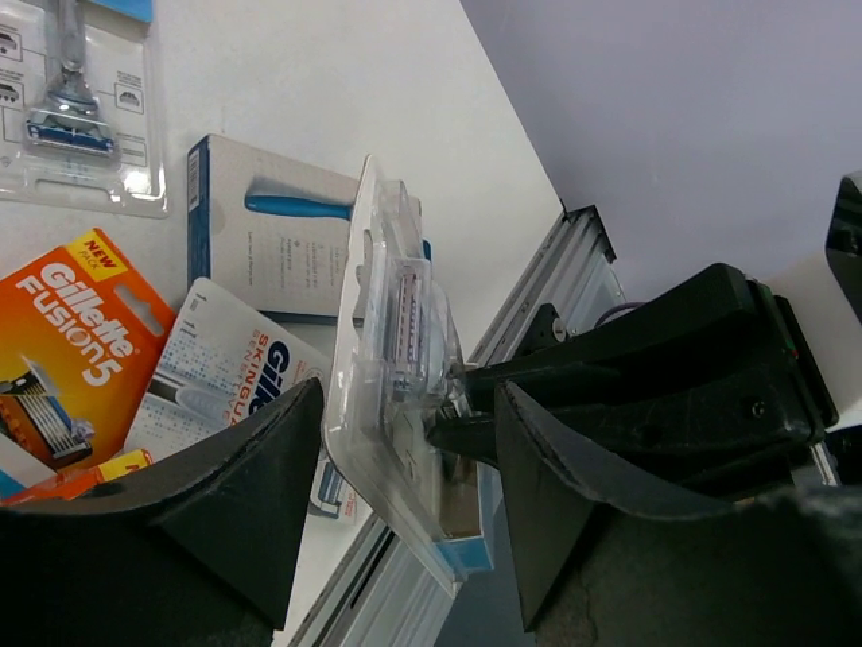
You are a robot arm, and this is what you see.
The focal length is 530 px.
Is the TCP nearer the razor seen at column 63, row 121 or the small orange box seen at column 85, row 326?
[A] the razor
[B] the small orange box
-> B
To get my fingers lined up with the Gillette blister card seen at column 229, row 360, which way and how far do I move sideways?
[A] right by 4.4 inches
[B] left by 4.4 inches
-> B
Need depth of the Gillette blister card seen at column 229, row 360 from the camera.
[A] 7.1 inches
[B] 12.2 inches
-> B
